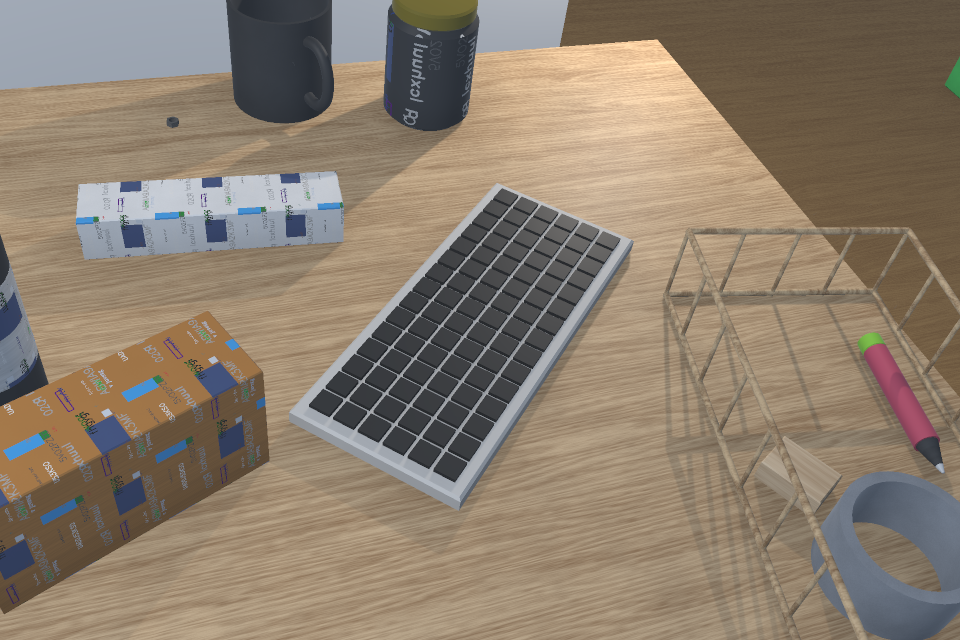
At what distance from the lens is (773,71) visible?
255.0cm

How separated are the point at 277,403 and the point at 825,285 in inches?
17.75

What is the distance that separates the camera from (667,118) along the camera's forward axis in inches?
37.34

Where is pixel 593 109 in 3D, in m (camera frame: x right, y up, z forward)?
(0.113, 0.209, 0.944)

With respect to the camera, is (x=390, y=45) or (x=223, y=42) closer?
(x=390, y=45)

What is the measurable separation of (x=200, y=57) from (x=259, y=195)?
1.677ft

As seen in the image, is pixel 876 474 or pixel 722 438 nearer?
pixel 876 474

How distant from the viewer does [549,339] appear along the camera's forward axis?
694 millimetres

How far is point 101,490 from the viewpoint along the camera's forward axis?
515 millimetres

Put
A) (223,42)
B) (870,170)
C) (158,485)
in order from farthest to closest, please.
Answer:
(870,170) → (223,42) → (158,485)

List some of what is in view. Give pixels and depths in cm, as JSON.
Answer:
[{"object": "box", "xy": [208, 214], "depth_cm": 71.5}, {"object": "marker", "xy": [901, 398], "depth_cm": 69.6}]

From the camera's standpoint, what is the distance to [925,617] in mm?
554

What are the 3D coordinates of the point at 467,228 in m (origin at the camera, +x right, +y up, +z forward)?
(-0.010, 0.074, 0.770)

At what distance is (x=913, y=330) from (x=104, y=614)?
1745mm

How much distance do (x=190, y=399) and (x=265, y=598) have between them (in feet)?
0.406

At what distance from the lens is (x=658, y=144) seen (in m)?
0.915

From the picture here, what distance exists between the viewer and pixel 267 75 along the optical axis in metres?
0.832

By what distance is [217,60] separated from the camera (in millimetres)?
1173
